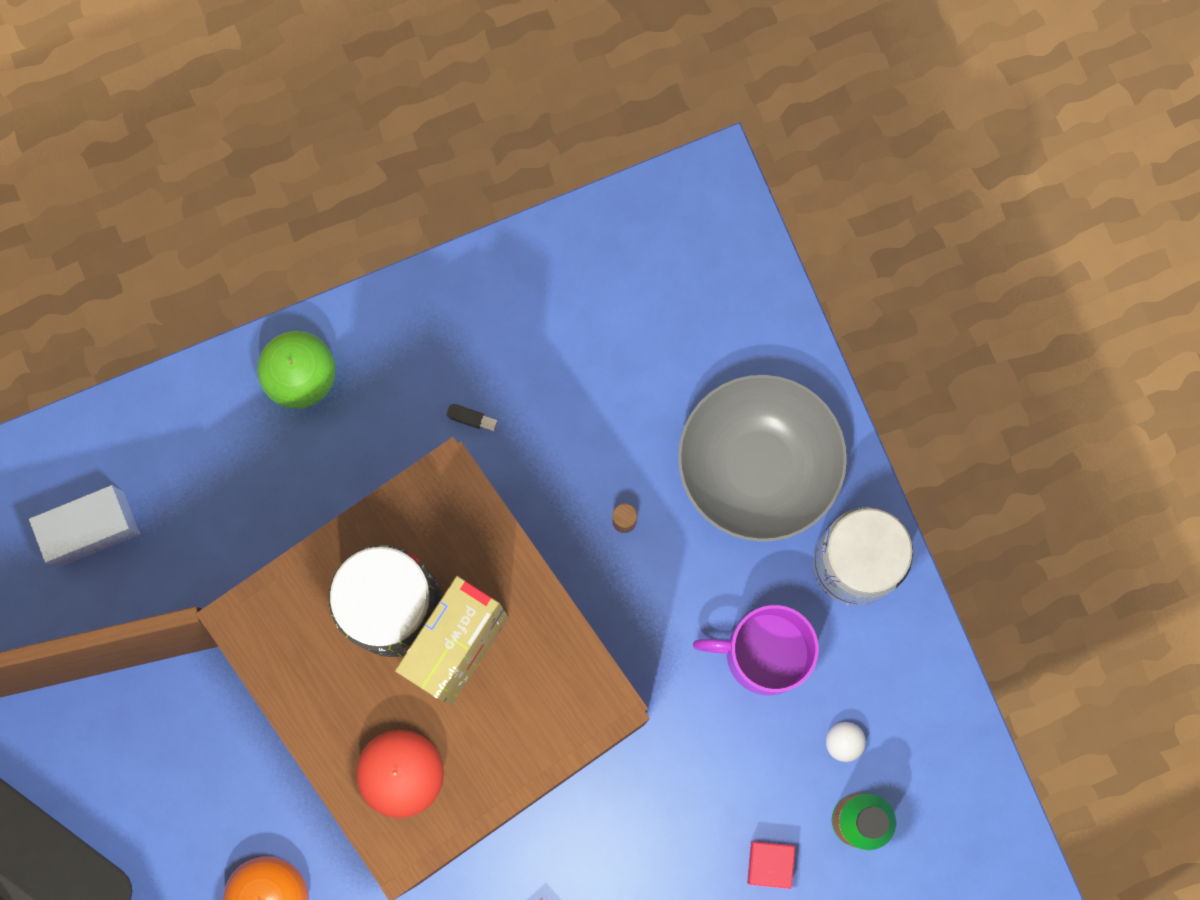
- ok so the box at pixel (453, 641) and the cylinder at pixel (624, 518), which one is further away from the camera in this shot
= cylinder
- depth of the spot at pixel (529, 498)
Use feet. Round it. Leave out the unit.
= 8
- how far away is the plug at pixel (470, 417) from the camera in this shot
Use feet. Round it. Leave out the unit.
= 8
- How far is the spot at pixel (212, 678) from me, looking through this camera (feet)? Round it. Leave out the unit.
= 7
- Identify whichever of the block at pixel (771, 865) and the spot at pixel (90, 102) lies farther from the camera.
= spot at pixel (90, 102)
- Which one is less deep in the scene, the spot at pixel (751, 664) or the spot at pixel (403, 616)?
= spot at pixel (403, 616)
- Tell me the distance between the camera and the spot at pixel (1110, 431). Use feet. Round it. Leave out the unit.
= 11
